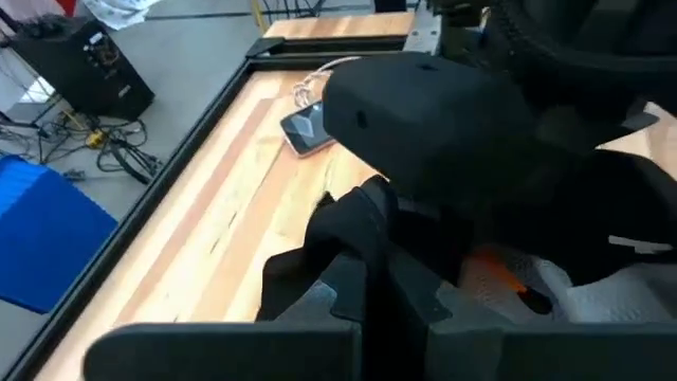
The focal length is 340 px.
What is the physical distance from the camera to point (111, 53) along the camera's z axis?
6.738 ft

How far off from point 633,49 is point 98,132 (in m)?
2.749

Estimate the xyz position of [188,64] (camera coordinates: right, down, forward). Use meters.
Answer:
(-1.156, -0.982, 2.582)

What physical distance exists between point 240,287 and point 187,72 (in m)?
2.560

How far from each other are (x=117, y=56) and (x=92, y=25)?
0.635ft

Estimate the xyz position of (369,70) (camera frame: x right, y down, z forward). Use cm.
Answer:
(0.9, -4.1, 11.3)

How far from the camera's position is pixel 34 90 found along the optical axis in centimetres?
252.2

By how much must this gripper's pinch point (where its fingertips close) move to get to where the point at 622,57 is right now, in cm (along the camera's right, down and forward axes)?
(8.1, -6.3, 0.0)

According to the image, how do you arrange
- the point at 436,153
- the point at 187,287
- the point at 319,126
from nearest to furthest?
the point at 436,153 < the point at 187,287 < the point at 319,126

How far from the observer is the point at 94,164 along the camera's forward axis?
2.069m

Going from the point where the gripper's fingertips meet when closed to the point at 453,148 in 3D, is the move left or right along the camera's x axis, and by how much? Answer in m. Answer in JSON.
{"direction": "right", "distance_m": 0.019}

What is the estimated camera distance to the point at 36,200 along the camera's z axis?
1.175 metres

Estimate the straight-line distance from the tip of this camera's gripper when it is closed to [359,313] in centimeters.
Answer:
5.0

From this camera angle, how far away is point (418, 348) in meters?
0.064

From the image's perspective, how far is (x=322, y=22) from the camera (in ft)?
2.280

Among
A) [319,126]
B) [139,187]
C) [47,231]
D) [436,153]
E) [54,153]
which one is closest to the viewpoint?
[436,153]

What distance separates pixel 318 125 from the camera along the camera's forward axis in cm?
48.6

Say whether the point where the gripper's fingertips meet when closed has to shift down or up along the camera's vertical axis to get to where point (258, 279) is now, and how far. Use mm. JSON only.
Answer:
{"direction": "down", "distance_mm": 76}

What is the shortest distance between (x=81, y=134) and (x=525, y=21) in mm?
2884

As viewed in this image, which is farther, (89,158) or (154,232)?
(89,158)

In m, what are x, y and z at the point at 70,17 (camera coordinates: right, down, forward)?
(-1.599, -1.039, 2.000)

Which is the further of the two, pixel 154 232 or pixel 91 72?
pixel 91 72

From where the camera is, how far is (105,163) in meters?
2.053

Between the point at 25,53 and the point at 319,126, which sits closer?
the point at 319,126

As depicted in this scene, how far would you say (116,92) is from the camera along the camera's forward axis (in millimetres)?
2132

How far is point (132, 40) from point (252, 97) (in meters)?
3.282

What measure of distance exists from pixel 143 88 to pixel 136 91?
50mm
